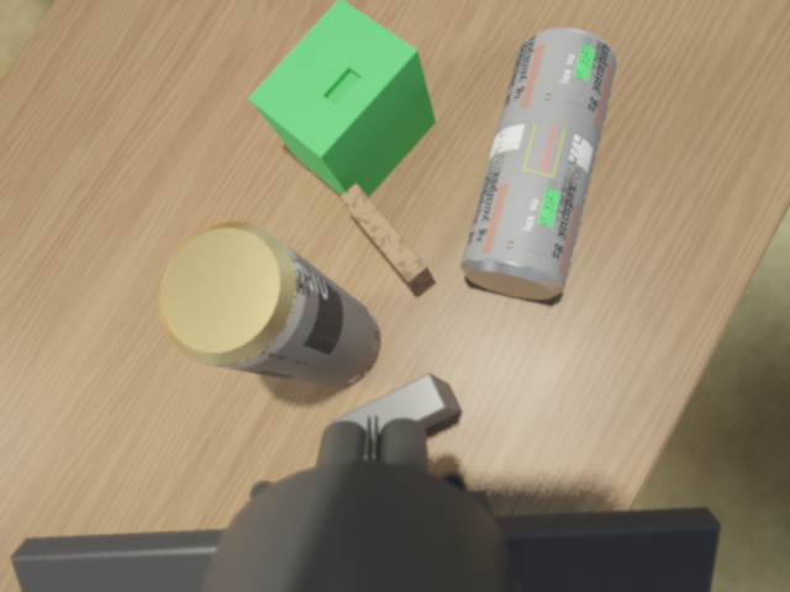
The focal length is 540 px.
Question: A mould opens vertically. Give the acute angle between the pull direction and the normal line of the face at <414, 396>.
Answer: 0°

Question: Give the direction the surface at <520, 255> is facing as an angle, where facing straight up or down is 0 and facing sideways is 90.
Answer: 7°

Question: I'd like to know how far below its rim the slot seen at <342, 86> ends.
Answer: 0.4 centimetres

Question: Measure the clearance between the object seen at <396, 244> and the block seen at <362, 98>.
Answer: 0.5 centimetres

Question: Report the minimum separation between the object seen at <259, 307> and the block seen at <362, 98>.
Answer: 5.6 centimetres

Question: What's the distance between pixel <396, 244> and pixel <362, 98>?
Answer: 7.5 centimetres

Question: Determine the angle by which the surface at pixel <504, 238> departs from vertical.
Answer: 77°

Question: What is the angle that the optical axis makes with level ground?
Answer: 72°

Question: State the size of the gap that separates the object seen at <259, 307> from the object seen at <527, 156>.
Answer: 5.6 centimetres

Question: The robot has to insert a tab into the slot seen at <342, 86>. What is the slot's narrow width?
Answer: 1.0 centimetres

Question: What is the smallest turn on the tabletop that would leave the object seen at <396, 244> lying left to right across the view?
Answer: 52°

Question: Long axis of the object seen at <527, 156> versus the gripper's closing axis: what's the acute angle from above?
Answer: 71°

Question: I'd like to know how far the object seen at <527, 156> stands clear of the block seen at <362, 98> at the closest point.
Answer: 4.2 centimetres

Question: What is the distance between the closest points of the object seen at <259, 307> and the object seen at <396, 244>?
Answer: 2.7 centimetres

